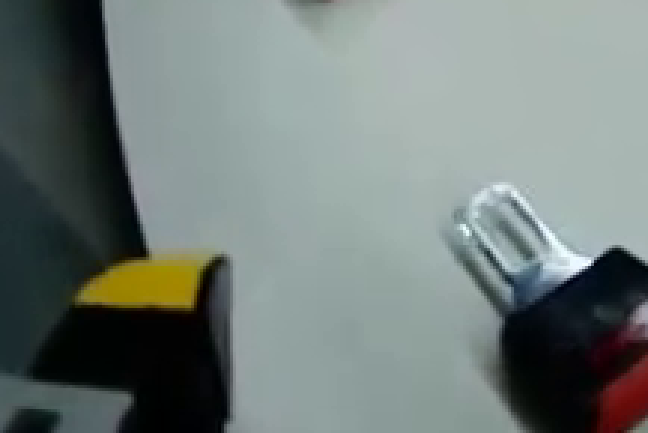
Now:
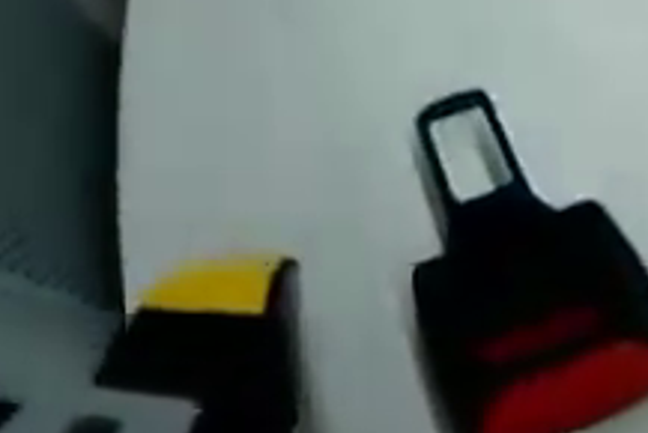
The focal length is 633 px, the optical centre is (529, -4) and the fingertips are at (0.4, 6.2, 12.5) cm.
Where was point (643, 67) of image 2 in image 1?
[608, 148]
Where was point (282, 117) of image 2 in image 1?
[323, 233]
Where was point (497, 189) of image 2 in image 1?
[539, 257]
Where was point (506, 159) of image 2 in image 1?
[538, 234]
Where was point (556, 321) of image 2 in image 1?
[621, 335]
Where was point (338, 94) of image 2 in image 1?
[364, 199]
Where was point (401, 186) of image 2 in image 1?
[448, 274]
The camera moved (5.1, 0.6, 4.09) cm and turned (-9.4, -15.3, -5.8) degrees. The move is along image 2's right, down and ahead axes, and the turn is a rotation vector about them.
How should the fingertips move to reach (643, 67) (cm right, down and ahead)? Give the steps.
Same point in image 1: (608, 148)
Lens distortion: small
Corrected for the turn = (608, 148) rotated by (9.4, 15.3, 5.8) degrees = (774, 64)
Disparity in x = 774 − 643 = 131 px
Pixels from centre = 774 − 529 = 245 px
Depth = (focal length × move right − pixels from centre × move ahead) / disparity = (633 × 5.1 − 245 × 4.09) / 131 = (3228.3 − 1002.05) / 131 = 2226.25 / 131 = 17.0 cm
Right of the camera = (x − centre x) × depth / focal length = (643 − 529) × 17.0 / 633 = 3.1 cm
Down from the camera = (y − centre y) × depth / focal length = (67 − (-4)) × 17.0 / 633 = 1.9 cm
Offset = (right, down, depth) − fingertips = (3.1, 1.9, 17.0) − (0.4, 6.2, 12.5) = (2.7, -4.3, 4.5) cm
Between the fingers? no
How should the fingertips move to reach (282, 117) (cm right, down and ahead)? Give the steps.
Same point in image 1: (323, 233)
Lens distortion: large, but it mostly cancels out here
Corrected for the turn = (323, 233) rotated by (9.4, 15.3, 5.8) degrees = (488, 100)
Disparity in x = 488 − 282 = 206 px
Pixels from centre = 488 − 529 = -41 px
Depth = (focal length × move right − pixels from centre × move ahead) / disparity = (633 × 5.1 − (-41) × 4.09) / 206 = (3228.3 − (-167.69)) / 206 = 3395.99 / 206 = 16.5 cm
Right of the camera ≈ -6.9 cm
Down from the camera ≈ 3.4 cm
Offset = (right, down, depth) − fingertips = (-6.9, 3.4, 16.5) − (0.4, 6.2, 12.5) = (-7.3, -2.8, 4.0) cm
Between the fingers? no
